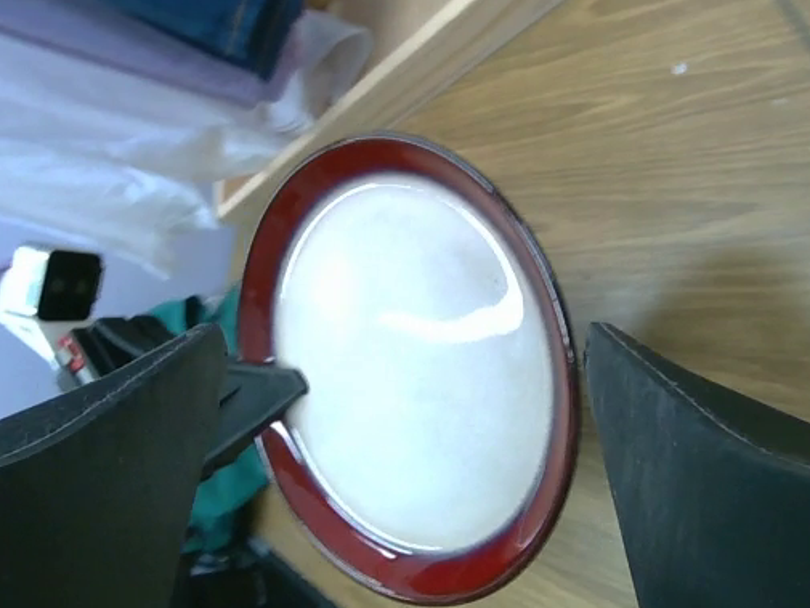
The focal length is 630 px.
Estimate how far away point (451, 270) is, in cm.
26.3
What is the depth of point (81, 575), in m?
0.09
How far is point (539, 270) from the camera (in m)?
0.22
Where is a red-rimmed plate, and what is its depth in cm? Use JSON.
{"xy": [396, 284], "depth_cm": 28.5}
